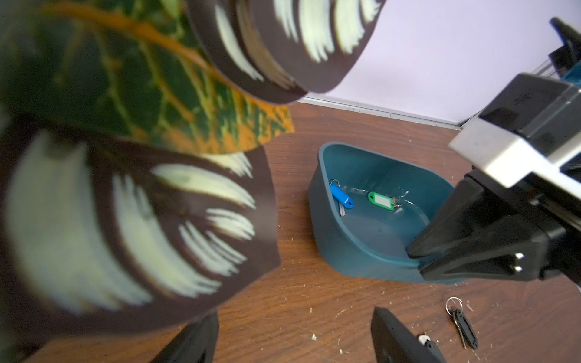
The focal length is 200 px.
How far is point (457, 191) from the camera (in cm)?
18.0
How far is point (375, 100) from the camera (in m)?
0.50
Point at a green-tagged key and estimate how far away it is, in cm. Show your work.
Location: (382, 201)
Edges: (367, 195), (394, 206)
Size in pixels = √((394 − 367)² + (206 − 195)²) = 29 px
Physical size ≈ 5.2 cm
Distance from the camera = focal length × physical size / size in pixels = 200 × 5.2 / 29 = 35.9 cm
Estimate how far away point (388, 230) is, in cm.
31.9
